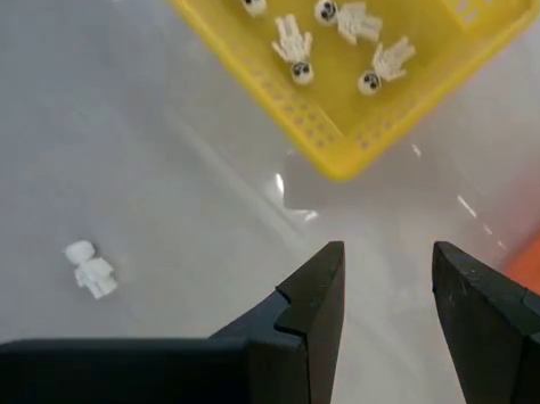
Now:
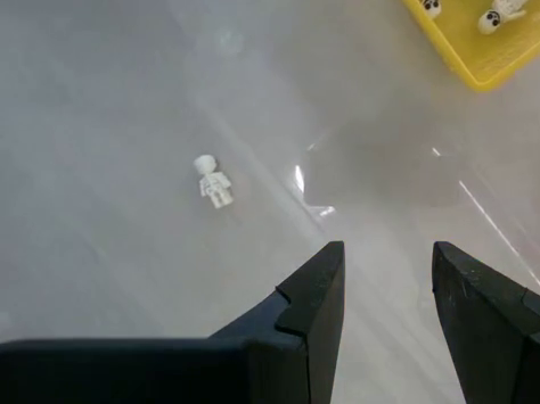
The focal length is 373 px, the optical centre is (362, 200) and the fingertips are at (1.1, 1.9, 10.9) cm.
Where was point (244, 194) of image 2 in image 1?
[129, 277]
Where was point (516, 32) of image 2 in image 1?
[402, 89]
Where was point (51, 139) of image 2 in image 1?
out of view
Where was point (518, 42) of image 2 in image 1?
[405, 100]
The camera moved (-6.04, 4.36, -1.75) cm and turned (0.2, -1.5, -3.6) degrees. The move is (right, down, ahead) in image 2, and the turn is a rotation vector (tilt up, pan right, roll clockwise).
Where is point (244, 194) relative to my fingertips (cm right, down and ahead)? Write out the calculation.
Same point in image 1: (129, 277)
Lens distortion: small
Without the rotation = (129, 277) rotated by (-0.2, 1.5, 3.6) degrees = (138, 263)
Disparity in x = 138 − 244 = -106 px
Pixels from centre = 138 − 362 = -224 px
Depth = (focal length × move right − pixels from centre × move ahead) ÷ disparity = (373 × (-6.04) − (-224) × (-1.75)) ÷ (-106) = (-2252.92 − 392) ÷ (-106) = -2644.92 ÷ (-106) = 25.0 cm
Right of the camera = (x − centre x) × depth ÷ focal length = (244 − 362) × 25.0 ÷ 373 = -7.9 cm
Down from the camera = (y − centre y) × depth ÷ focal length = (194 − 200) × 25.0 ÷ 373 = -0.4 cm
From the fingertips = (right, down, depth) − fingertips = (-7.9, -0.4, 25.0) − (1.1, 1.9, 10.9) = (-9.0, -2.3, 14.1) cm
Between the fingers? no
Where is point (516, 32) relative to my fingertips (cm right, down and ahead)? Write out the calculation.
Same point in image 1: (402, 89)
Lens distortion: small
Without the rotation = (402, 89) rotated by (-0.2, 1.5, 3.6) degrees = (419, 93)
Disparity in x = 419 − 516 = -97 px
Pixels from centre = 419 − 362 = 57 px
Depth = (focal length × move right − pixels from centre × move ahead) ÷ disparity = (373 × (-6.04) − 57 × (-1.75)) ÷ (-97) = (-2252.92 − (-99.75)) ÷ (-97) = -2153.17 ÷ (-97) = 22.2 cm
Right of the camera ≈ 9.3 cm
Down from the camera ≈ -10.1 cm
From the fingertips = (right, down, depth) − fingertips = (9.3, -10.1, 22.2) − (1.1, 1.9, 10.9) = (8.2, -12.0, 11.3) cm
Between the fingers? no
